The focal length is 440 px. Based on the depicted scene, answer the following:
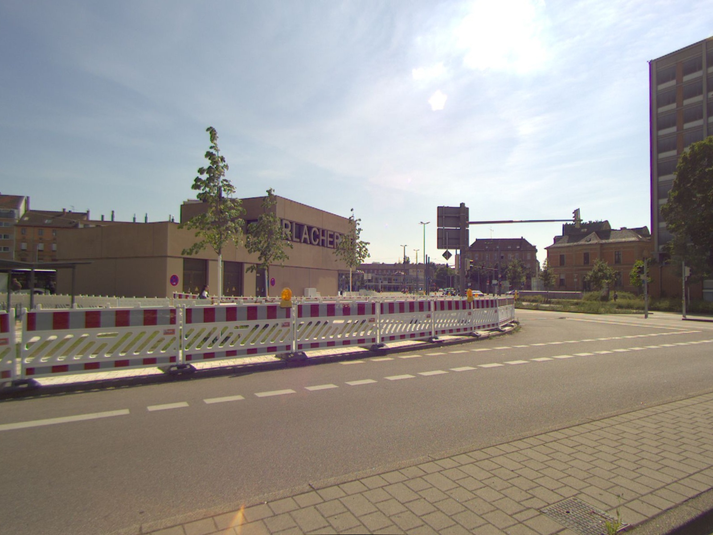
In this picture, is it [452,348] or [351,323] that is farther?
[351,323]

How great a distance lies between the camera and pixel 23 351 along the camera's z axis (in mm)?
10905

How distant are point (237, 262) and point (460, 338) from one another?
18.5 meters

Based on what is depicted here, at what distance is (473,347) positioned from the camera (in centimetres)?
1016

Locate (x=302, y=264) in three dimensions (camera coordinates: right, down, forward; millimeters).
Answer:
(-4151, -230, 33779)

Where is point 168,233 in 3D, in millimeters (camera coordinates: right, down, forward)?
(-9504, -1658, 22215)

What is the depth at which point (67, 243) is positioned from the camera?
83.1ft

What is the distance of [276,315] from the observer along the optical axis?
28.0 feet

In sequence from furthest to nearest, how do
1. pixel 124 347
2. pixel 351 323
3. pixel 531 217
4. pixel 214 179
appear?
pixel 531 217
pixel 351 323
pixel 214 179
pixel 124 347

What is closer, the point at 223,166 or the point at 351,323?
the point at 223,166

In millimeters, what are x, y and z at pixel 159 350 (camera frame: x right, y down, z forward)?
(-4366, 1754, 9741)

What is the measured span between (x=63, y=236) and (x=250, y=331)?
16.9 metres

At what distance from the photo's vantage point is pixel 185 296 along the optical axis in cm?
1924

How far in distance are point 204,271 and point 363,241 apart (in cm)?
914

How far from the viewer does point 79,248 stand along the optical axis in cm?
2493

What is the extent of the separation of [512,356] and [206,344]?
714 cm

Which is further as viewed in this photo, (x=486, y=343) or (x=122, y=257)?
(x=122, y=257)

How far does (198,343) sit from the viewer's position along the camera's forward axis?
1109cm

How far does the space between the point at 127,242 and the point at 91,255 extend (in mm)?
3089

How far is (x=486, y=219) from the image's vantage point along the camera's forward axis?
2534 cm

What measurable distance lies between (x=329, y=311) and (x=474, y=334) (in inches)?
213

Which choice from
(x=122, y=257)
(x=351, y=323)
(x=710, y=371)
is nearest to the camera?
(x=710, y=371)

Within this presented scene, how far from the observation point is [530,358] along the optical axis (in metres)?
8.61
